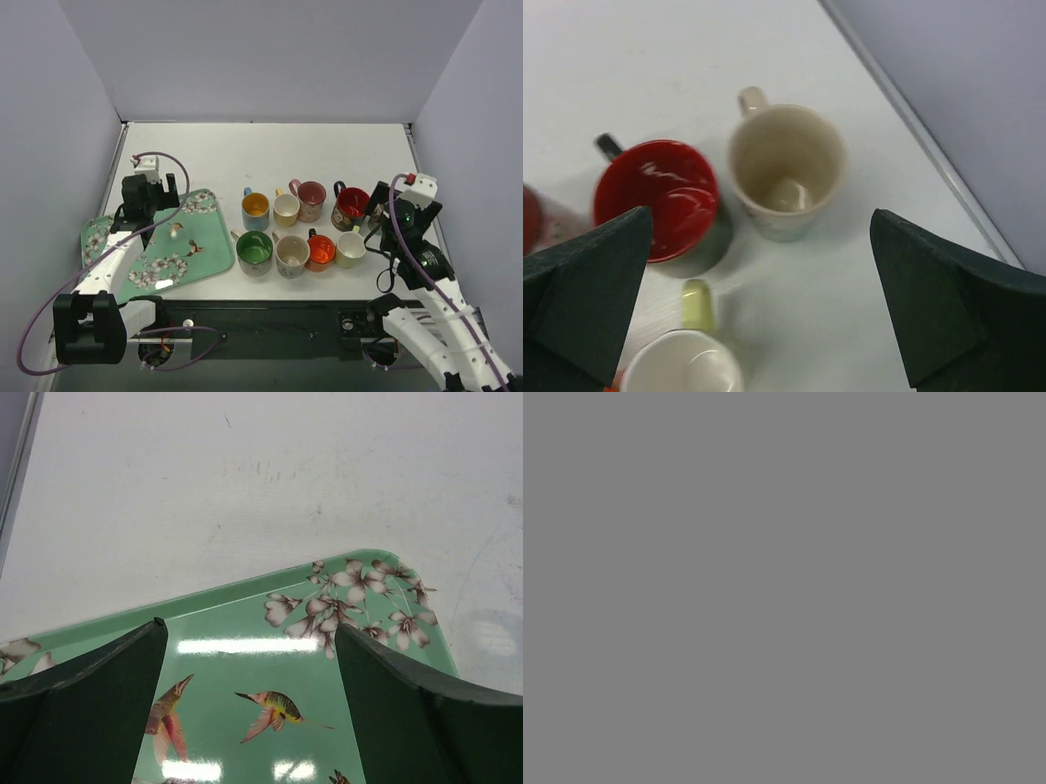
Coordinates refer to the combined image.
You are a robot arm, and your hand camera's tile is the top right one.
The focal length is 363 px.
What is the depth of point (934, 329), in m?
0.09
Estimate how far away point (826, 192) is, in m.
0.27
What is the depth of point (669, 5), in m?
0.51
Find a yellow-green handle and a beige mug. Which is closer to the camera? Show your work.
Yellow-green handle: pixel (697, 306), depth ≈ 27.0 cm
Beige mug: pixel (788, 167), depth ≈ 37.2 cm
Comparison: 27.0 < 37.2
Closer: yellow-green handle
